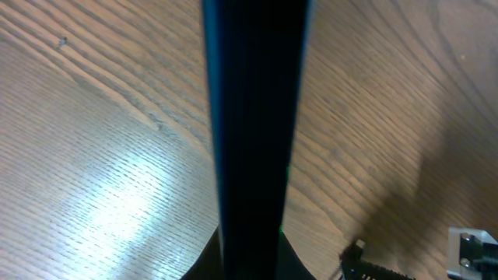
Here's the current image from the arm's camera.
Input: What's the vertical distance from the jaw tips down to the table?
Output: 6 inches
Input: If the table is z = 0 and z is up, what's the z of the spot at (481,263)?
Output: 4 inches
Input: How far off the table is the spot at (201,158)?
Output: 0 inches
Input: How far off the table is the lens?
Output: 9 inches
